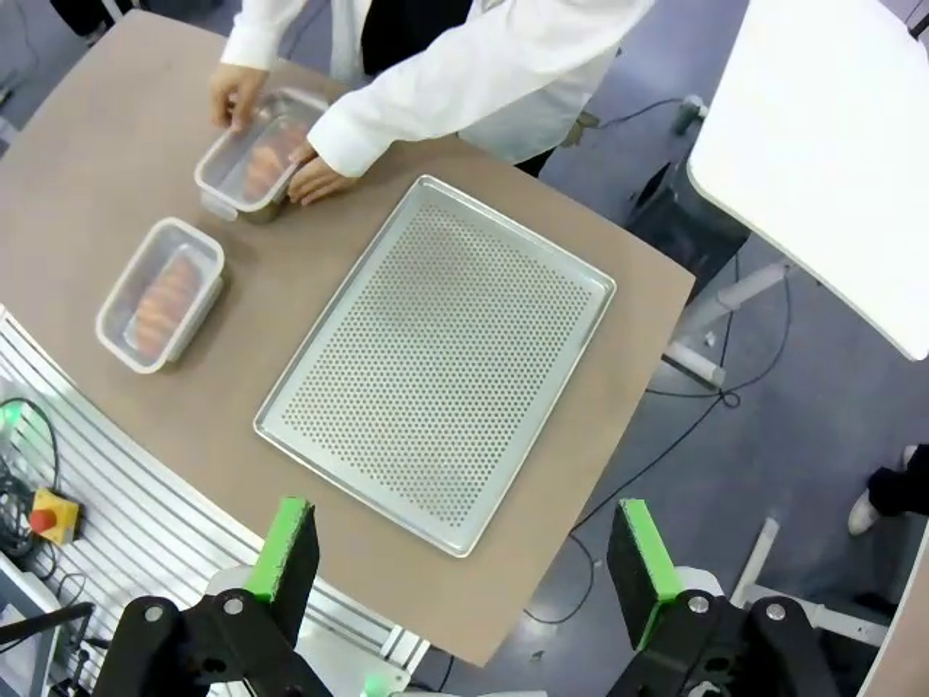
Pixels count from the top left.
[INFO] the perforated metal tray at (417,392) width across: 30.9cm
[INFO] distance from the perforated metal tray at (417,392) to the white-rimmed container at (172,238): 39.8cm
